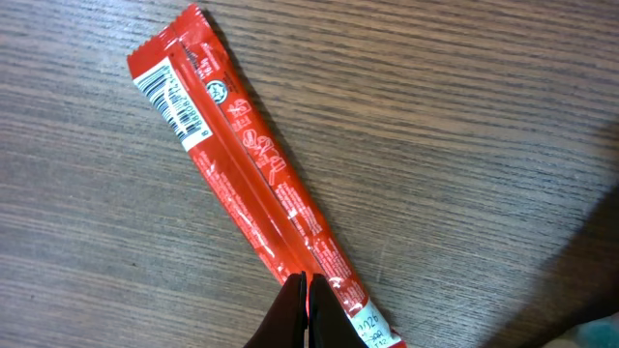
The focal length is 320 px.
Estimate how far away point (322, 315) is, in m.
0.067
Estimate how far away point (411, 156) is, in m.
0.117
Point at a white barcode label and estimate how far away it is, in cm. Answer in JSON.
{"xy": [158, 82], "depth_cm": 11.4}
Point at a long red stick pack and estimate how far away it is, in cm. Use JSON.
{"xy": [186, 78], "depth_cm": 11.3}
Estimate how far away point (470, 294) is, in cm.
12.7
